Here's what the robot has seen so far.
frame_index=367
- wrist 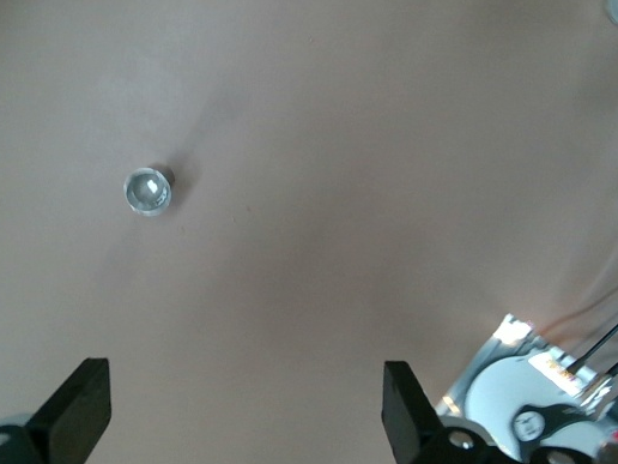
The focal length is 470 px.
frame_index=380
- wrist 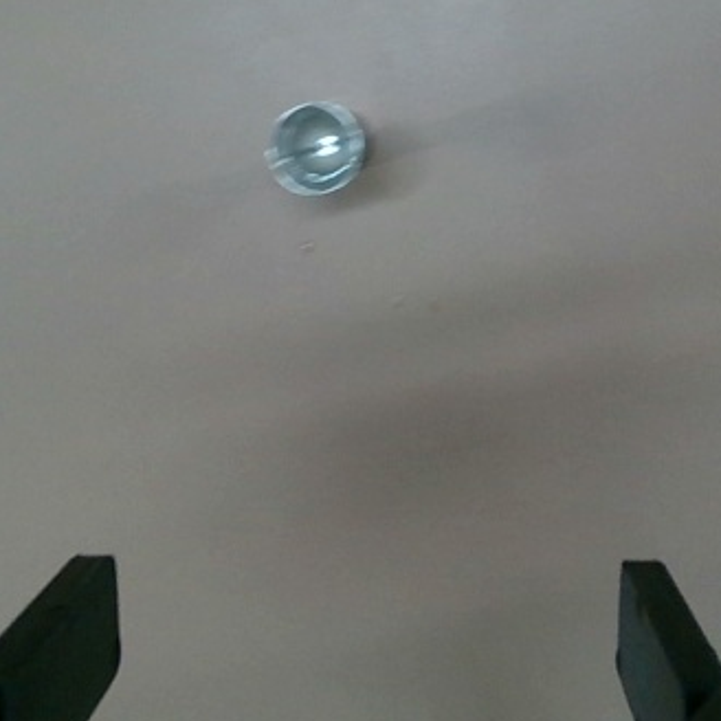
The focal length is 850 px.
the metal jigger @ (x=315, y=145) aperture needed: 64 millimetres
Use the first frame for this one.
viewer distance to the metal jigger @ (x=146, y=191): 595 millimetres
